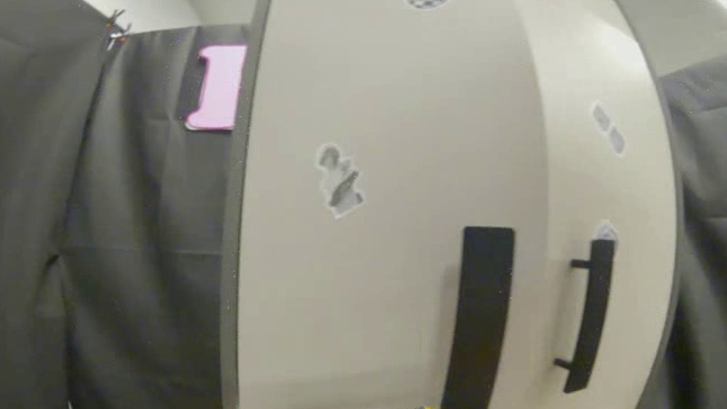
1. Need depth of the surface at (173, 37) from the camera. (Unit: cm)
Seen from the camera, the surface at (173, 37) lies at a depth of 94.7 centimetres.
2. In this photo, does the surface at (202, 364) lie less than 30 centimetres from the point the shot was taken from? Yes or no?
no
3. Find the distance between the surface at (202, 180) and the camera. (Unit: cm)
The surface at (202, 180) appears at a camera distance of 87.1 centimetres.
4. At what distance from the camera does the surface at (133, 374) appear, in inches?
The camera sees the surface at (133, 374) at a depth of 27.6 inches.
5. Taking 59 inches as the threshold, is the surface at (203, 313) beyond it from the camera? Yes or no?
no
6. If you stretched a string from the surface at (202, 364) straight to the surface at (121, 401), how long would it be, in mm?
The Euclidean distance from the surface at (202, 364) to the surface at (121, 401) measures 292 millimetres.
